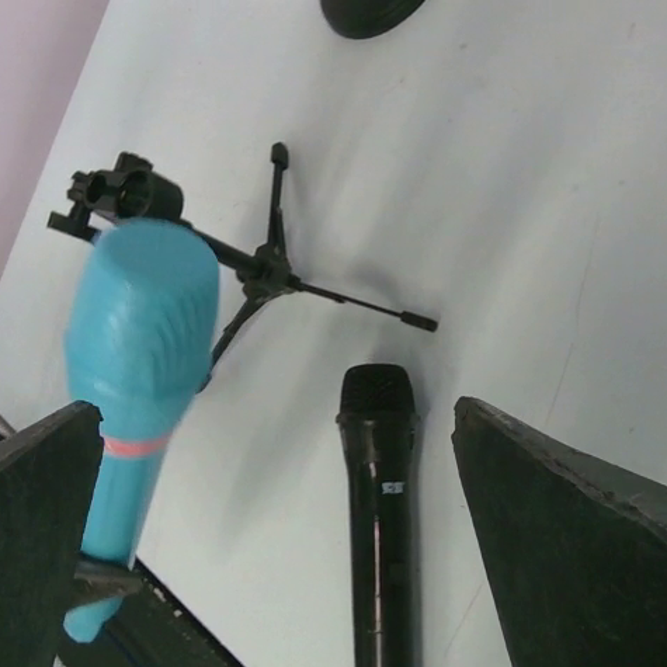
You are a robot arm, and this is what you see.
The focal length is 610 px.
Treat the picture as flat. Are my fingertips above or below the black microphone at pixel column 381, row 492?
above
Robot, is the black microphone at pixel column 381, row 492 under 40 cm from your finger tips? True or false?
true
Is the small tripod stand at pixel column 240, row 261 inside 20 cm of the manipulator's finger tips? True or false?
false
